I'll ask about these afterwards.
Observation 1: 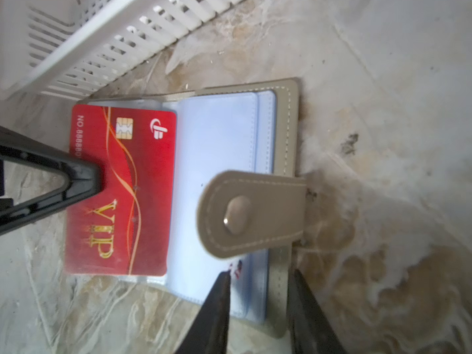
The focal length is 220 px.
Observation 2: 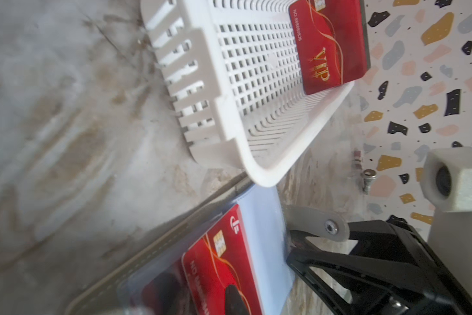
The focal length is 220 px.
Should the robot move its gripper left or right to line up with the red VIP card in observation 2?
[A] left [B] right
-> B
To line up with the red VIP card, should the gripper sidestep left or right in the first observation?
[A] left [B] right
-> A
